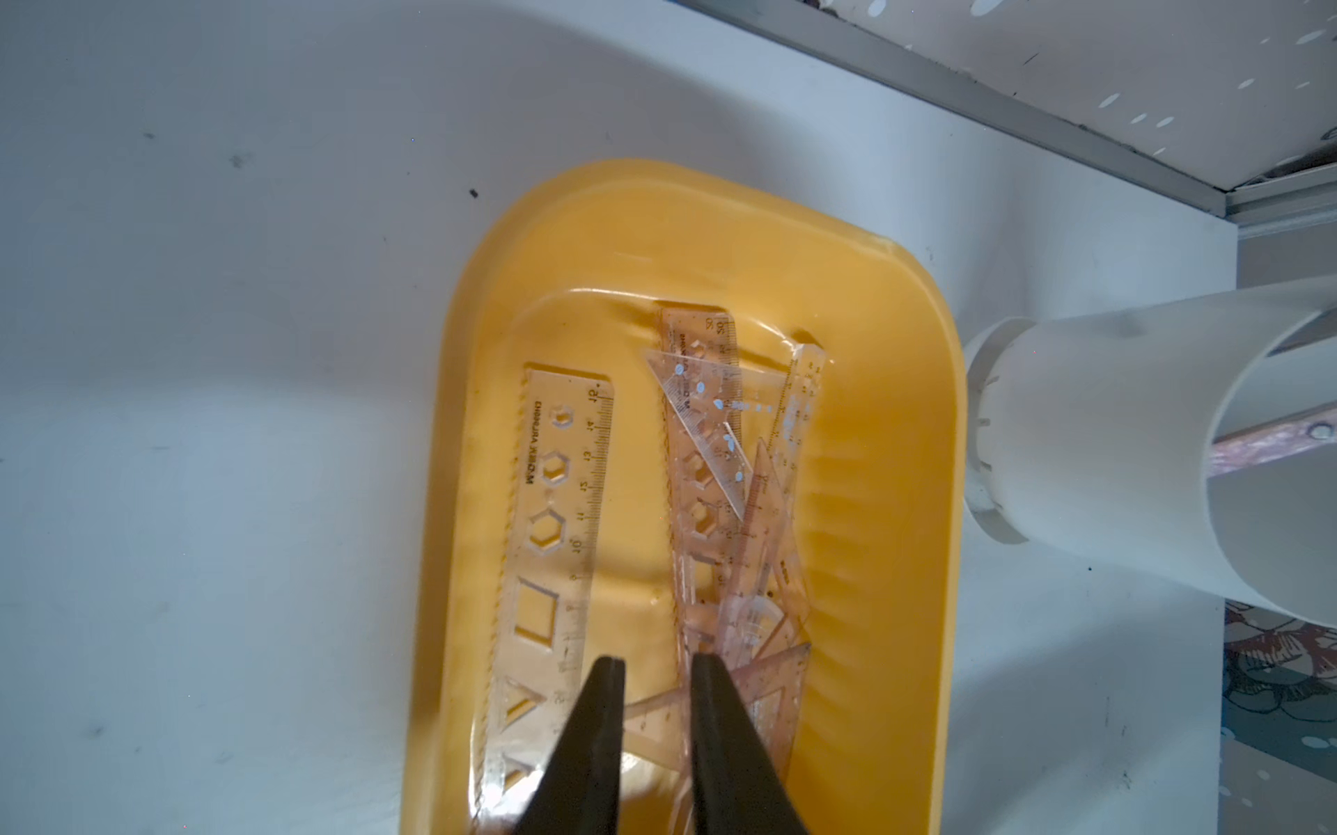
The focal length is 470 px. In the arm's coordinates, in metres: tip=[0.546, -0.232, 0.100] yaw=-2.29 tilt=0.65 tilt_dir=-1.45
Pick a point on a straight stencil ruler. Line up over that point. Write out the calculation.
Straight stencil ruler: pixel (558, 507)
Spot straight below the gripper: (560, 562)
Gap right in the image: about 0.000 m
Gap up in the image: about 0.018 m
Image right, in the arm's axes = (cos(yaw), sin(yaw)) = (cos(-2.29), sin(-2.29)) = (-0.659, -0.752)
Image up, in the arm's axes = (-sin(yaw), cos(yaw)) = (0.752, -0.659)
Move = gap right * image right + gap up * image up = 0.000 * (-0.659, -0.752) + 0.018 * (0.752, -0.659) = (0.014, -0.012) m
Target = tip + move = (0.546, -0.232) + (0.014, -0.012) = (0.560, -0.244) m
Length of the move = sqrt(0.014^2 + (-0.012)^2) = 0.018 m
Lined up before the move (within 0.02 m)? 0.018 < 0.02, so yes
